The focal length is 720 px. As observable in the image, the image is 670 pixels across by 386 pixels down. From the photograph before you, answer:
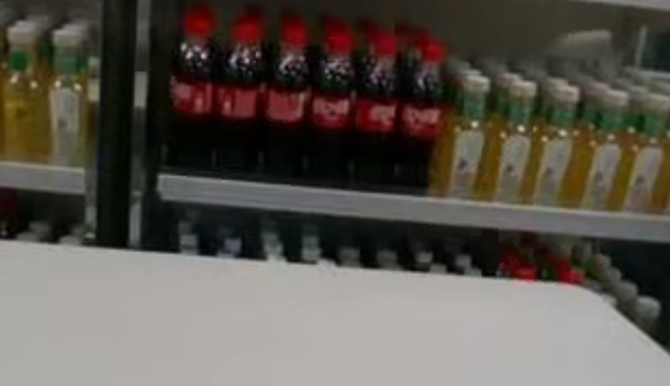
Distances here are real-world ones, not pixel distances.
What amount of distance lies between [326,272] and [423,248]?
77.6cm

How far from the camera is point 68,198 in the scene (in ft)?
4.208

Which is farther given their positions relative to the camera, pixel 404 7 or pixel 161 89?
pixel 404 7

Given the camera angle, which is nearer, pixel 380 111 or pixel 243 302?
pixel 243 302

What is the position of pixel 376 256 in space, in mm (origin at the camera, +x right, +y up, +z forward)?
(72, -119, 1322)

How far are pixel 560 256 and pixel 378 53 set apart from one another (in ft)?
1.706

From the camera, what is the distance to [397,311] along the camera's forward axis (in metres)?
0.584

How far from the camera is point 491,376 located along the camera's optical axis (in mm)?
507

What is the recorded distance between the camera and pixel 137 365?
0.445 metres

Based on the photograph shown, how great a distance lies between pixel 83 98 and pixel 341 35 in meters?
0.403

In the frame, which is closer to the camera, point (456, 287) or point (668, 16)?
point (456, 287)

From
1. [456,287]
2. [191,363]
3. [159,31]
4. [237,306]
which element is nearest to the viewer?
[191,363]

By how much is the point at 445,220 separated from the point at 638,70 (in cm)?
57.4

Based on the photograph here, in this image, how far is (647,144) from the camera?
3.979 ft

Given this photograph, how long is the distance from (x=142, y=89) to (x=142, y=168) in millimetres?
112

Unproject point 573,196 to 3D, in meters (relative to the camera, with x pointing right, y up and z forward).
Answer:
(0.386, -0.009, 1.225)

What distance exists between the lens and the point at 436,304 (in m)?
0.606

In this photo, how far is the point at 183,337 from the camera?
0.489 m

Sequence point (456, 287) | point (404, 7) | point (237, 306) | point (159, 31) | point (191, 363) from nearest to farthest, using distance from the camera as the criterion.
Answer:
point (191, 363) < point (237, 306) < point (456, 287) < point (159, 31) < point (404, 7)

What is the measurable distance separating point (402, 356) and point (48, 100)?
78.8 cm

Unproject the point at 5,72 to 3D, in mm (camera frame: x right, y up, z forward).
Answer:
(-501, 183, 1069)

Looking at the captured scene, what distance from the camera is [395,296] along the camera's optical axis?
0.613m

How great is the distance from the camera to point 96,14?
94.2 centimetres
